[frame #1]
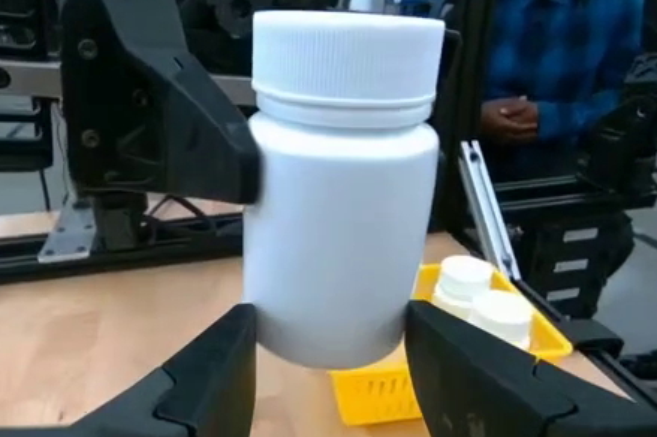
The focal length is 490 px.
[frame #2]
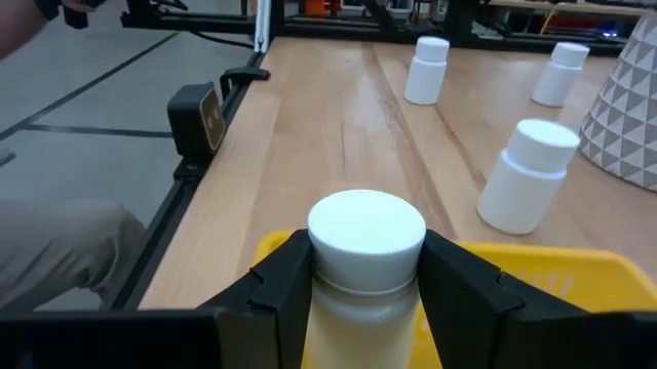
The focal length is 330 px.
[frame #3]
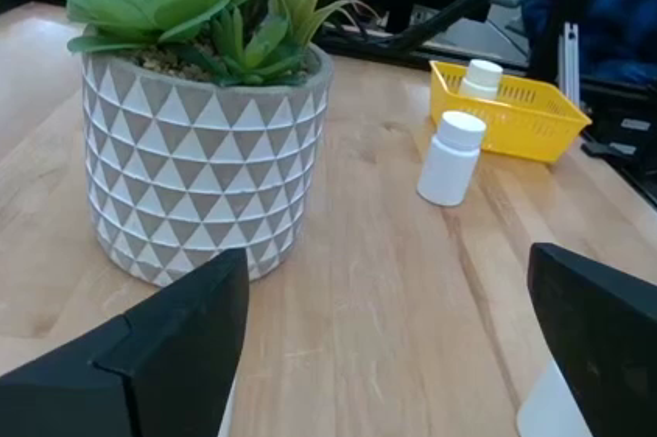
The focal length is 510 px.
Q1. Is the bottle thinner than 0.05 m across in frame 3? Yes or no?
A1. Yes

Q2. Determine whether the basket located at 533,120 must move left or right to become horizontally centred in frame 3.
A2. Left

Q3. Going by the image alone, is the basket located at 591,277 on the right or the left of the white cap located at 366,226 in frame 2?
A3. Right

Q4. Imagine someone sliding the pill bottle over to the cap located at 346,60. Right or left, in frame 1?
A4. Left

